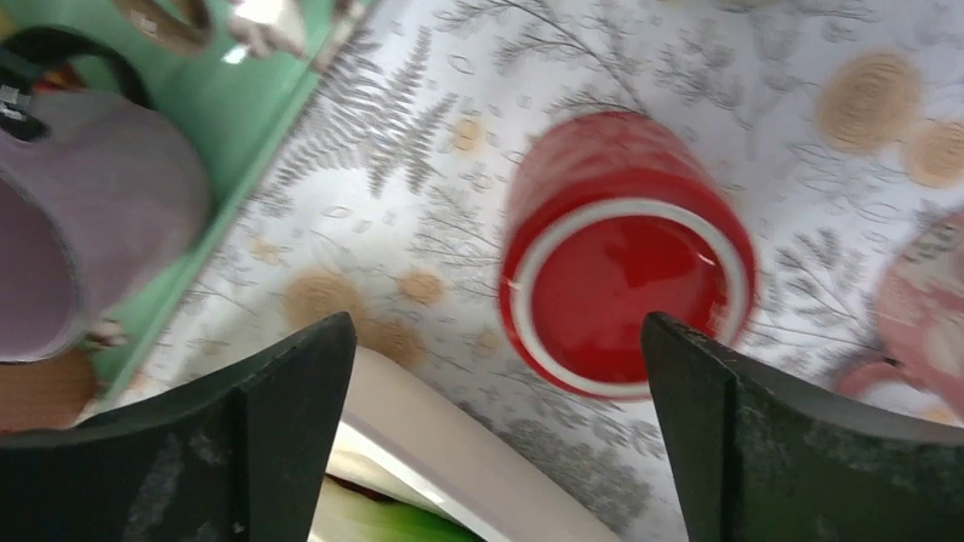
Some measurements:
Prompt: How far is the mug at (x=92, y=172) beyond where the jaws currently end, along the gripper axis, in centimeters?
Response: 5.7 cm

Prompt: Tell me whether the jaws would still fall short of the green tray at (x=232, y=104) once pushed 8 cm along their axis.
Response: yes

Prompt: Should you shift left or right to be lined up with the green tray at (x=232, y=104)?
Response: left

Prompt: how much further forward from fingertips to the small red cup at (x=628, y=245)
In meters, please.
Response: 0.021 m

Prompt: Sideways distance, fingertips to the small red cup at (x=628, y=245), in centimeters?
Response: right 3.9 cm

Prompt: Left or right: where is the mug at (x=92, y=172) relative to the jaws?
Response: left

